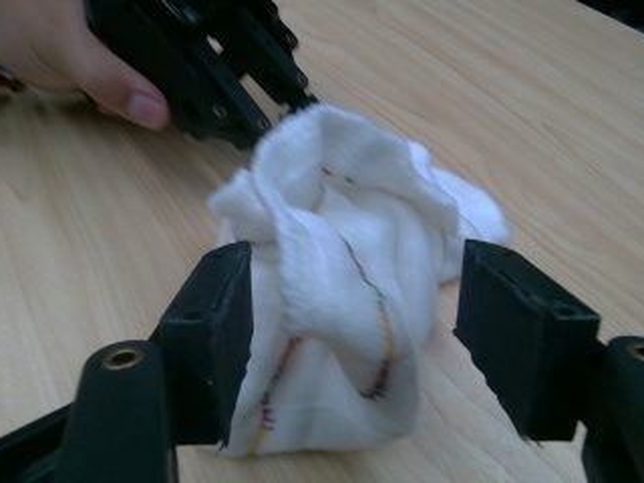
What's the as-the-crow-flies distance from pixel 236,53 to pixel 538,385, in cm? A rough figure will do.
20 cm

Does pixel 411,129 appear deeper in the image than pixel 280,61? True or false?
True

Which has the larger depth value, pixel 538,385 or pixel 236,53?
Pixel 236,53

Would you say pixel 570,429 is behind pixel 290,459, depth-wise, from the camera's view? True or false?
False

